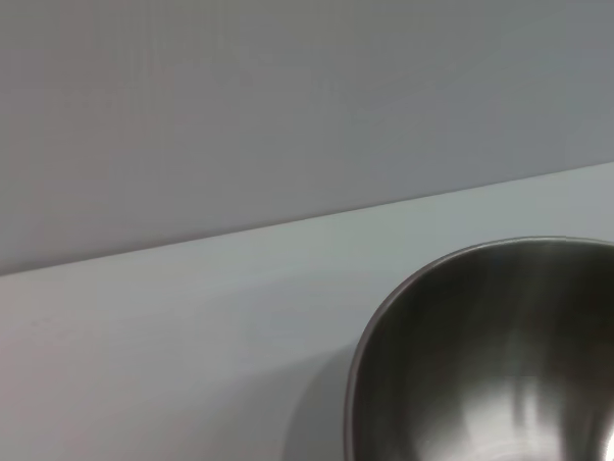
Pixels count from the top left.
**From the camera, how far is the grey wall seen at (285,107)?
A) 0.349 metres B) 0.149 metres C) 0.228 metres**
A

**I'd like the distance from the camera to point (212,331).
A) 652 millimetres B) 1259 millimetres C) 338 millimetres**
C

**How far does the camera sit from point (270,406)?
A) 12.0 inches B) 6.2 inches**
A

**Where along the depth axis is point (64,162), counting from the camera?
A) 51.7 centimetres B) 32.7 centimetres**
B

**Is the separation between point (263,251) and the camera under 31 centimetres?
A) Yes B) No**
B

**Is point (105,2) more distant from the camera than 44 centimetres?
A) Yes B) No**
B

